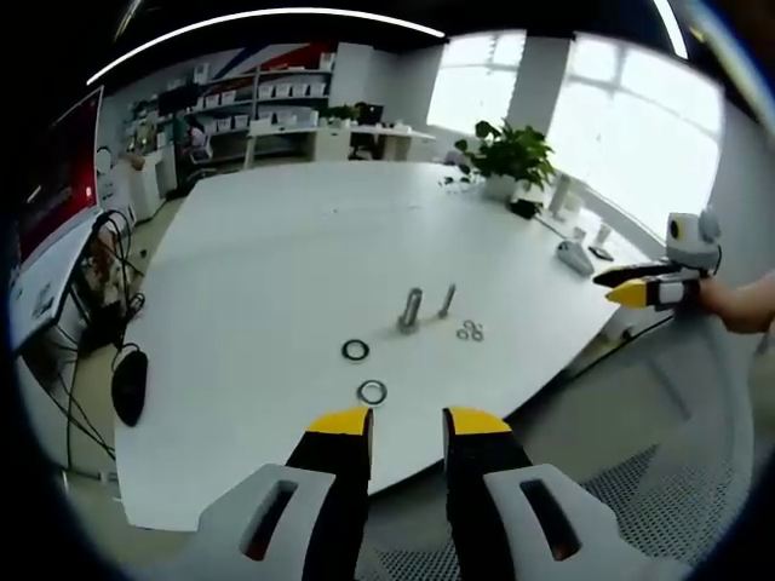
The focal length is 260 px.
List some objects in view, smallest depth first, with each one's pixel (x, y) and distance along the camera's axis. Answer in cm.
1. small metal bolt: [407, 321], 34.8 cm
2. green potted plant: [506, 157], 82.3 cm
3. green potted plant: [339, 115], 267.4 cm

